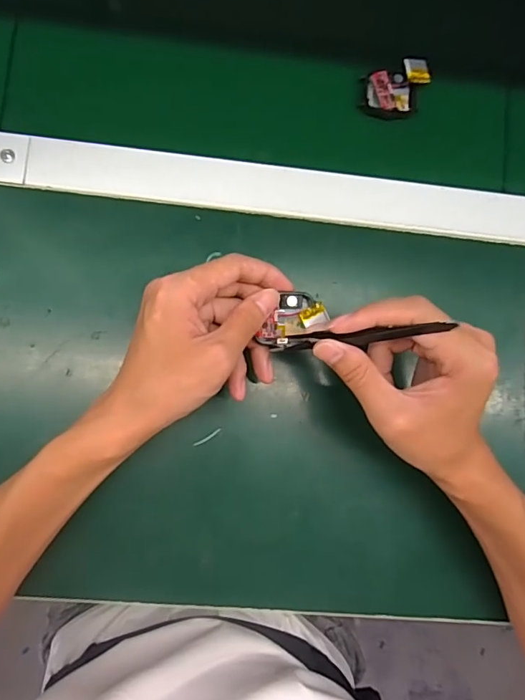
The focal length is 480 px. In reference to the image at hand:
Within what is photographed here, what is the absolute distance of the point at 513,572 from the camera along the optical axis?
340mm

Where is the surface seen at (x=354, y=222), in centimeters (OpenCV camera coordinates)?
(7.3, -10.2, 38.9)

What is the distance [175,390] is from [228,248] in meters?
0.141

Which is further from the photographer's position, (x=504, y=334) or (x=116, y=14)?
(x=116, y=14)

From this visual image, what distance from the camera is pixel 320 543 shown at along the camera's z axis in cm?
36.5

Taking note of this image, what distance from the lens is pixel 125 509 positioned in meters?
0.345

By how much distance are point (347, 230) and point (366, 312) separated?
129 millimetres

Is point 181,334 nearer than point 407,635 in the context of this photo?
Yes

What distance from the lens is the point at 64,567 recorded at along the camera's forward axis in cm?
33.1

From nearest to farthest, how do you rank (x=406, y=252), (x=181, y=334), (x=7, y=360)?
(x=181, y=334) < (x=7, y=360) < (x=406, y=252)

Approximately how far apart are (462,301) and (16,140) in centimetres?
37.5

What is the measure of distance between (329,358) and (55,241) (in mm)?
225

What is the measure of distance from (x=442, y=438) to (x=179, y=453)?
18.2 cm

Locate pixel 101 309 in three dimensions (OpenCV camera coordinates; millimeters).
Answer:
(-123, -31, 359)

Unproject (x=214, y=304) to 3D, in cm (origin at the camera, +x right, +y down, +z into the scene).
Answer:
(-3.3, -3.2, 32.9)

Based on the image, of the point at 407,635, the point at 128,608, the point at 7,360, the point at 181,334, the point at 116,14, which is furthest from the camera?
the point at 407,635

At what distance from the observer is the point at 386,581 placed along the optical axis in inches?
14.67

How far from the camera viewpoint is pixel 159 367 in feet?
0.921

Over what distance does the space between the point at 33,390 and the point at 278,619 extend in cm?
33.7

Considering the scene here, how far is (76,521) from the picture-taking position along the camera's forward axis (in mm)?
333

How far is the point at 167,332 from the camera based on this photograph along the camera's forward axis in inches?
11.06

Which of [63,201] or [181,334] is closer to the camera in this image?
[181,334]

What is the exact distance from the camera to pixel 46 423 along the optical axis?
343mm
